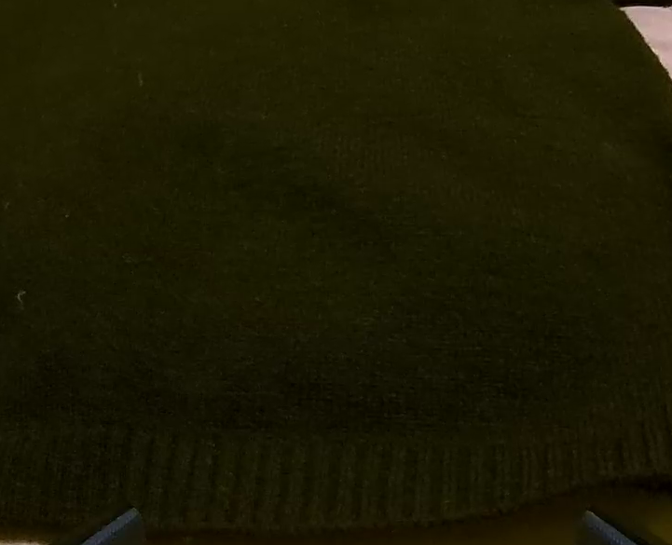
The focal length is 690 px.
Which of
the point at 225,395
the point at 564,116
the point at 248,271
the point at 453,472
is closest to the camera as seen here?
the point at 453,472

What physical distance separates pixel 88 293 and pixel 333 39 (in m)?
0.181

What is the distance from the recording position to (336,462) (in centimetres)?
19.4

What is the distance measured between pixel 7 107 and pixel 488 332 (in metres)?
0.294

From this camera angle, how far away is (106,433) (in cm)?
21.2

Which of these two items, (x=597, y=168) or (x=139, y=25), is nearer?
(x=597, y=168)

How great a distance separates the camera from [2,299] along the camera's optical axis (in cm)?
25.6

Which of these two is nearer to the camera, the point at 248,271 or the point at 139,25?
the point at 248,271

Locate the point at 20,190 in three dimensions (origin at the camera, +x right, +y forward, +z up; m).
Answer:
(-0.147, 0.301, 0.041)

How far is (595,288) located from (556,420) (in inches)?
2.04

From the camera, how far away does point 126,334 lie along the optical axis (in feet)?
0.768

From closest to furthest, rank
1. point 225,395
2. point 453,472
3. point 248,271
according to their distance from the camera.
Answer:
1. point 453,472
2. point 225,395
3. point 248,271

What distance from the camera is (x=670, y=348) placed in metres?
0.200

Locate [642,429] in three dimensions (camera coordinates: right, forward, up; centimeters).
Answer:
(8.9, 18.4, -4.4)

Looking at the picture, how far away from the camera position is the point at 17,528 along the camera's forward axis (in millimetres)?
202

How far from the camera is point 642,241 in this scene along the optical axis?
8.99 inches

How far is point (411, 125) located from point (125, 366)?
5.93 inches

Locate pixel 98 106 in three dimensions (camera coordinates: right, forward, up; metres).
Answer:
(-0.121, 0.335, 0.087)

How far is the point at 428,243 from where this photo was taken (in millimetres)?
242

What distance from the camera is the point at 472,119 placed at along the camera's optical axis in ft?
0.932

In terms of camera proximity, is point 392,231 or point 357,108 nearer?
point 392,231

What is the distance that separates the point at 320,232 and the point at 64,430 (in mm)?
114

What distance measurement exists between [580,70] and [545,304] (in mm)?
137
